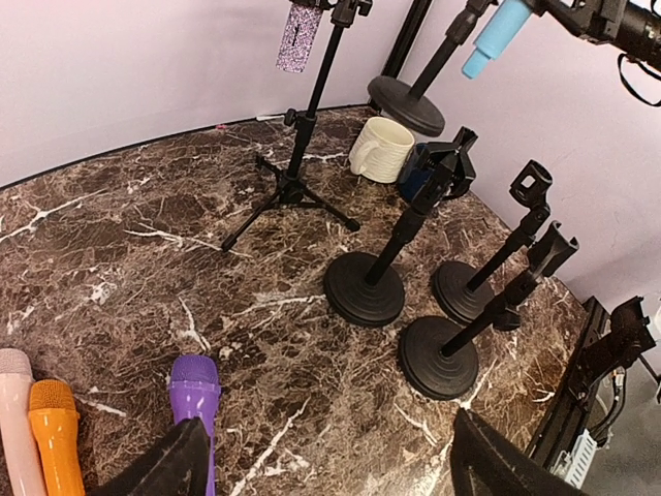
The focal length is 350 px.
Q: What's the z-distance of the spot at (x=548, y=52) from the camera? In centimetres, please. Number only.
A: 53.8
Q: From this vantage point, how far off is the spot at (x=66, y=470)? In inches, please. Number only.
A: 7.8
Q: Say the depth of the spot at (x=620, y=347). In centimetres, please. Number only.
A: 39.7
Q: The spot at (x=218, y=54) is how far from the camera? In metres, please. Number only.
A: 0.510
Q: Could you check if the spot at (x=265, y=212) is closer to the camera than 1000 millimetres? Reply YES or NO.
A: YES
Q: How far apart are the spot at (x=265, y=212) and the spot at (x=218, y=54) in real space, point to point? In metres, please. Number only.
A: 0.287
